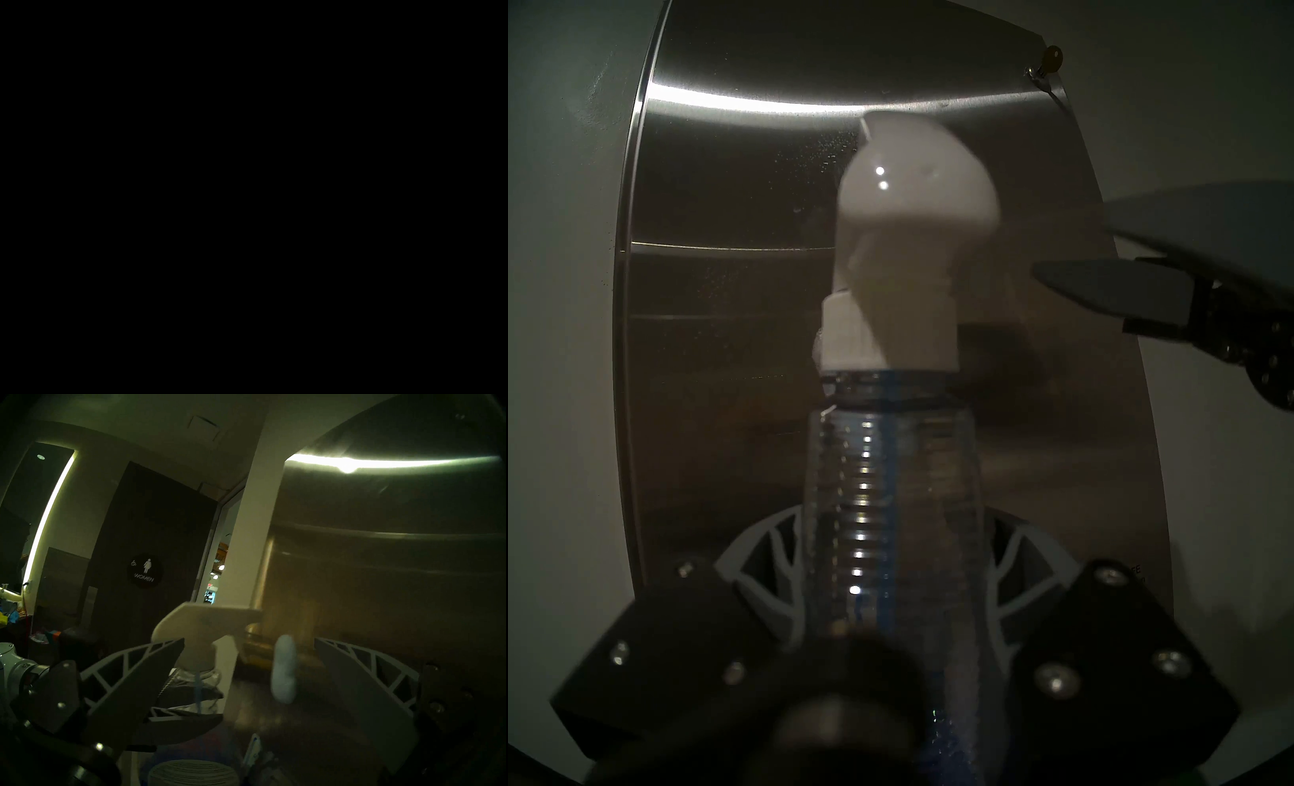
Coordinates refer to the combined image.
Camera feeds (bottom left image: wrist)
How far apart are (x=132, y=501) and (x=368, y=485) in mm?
1877

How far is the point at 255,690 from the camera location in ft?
0.737

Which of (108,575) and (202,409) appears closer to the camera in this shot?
(202,409)

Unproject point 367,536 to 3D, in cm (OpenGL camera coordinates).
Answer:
(10.1, 4.5, -15.5)

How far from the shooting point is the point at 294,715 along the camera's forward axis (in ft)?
0.553

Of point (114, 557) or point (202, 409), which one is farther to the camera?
point (114, 557)

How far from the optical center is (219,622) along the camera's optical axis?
167 millimetres

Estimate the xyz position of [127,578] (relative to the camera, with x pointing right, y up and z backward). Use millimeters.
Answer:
(-1029, 82, -1541)

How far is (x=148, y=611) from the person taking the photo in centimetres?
163.6

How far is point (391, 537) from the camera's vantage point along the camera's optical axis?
136mm

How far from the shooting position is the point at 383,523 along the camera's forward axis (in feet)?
0.474

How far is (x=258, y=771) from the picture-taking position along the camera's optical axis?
0.181 meters

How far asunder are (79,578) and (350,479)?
6.774ft

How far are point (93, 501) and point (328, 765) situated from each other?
2214 mm

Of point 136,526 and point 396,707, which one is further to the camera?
point 136,526

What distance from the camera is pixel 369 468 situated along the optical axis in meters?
0.166

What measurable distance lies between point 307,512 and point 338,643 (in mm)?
183
